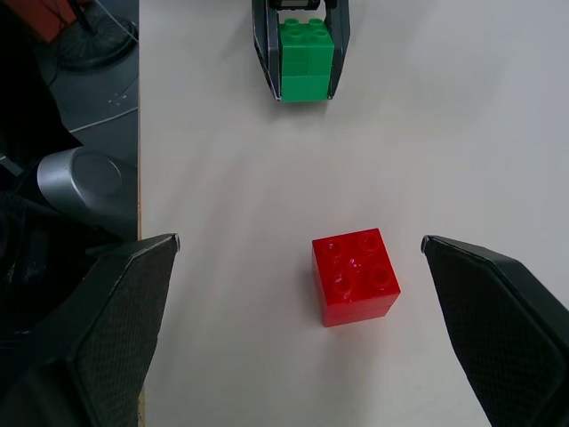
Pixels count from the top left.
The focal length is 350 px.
Of the red cube at pixel (356, 276) and pixel (554, 330), the one with the larger depth is the red cube at pixel (356, 276).
From the viewpoint of this photo, pixel (276, 80) is 223mm away.
Along the camera's viewing axis, pixel (19, 220) is 288mm out.
Along the camera's viewing axis, pixel (93, 269) is 69mm out.
The range from the camera to pixel (470, 259) is 79mm.
